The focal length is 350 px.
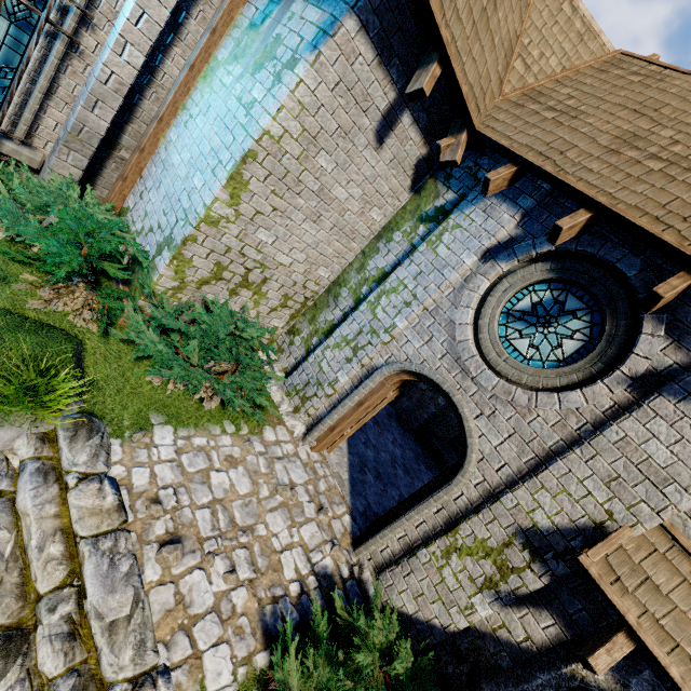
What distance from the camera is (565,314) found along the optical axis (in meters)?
4.91

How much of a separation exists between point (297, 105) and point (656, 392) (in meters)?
5.64

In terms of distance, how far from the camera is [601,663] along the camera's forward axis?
3359 millimetres

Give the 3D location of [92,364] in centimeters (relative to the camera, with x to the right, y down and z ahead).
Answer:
(-364, 27, 497)

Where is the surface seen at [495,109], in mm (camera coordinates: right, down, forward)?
(2534, -3998, 5855)

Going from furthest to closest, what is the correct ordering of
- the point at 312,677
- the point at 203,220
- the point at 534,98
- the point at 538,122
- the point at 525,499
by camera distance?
the point at 534,98, the point at 538,122, the point at 203,220, the point at 525,499, the point at 312,677

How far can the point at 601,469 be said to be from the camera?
4.05 m

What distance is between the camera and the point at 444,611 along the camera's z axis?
466 centimetres

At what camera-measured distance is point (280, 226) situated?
19.0ft

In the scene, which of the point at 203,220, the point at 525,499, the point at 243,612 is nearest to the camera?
the point at 243,612

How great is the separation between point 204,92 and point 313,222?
9.21 feet

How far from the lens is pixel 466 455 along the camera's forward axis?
4918 mm

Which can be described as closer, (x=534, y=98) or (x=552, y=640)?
(x=552, y=640)

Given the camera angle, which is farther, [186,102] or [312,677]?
[186,102]

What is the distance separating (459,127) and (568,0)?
361cm

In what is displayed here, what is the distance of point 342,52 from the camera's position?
4.39 meters

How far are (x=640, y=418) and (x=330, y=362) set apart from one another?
15.0 ft

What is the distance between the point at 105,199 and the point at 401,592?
879 cm

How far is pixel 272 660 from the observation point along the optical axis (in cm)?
355

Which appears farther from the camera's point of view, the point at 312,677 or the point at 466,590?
the point at 466,590

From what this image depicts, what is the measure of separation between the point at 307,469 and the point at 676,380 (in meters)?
5.32

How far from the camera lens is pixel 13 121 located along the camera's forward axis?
554 centimetres

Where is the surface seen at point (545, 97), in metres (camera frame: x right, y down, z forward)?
(3.42, -4.23, 5.90)
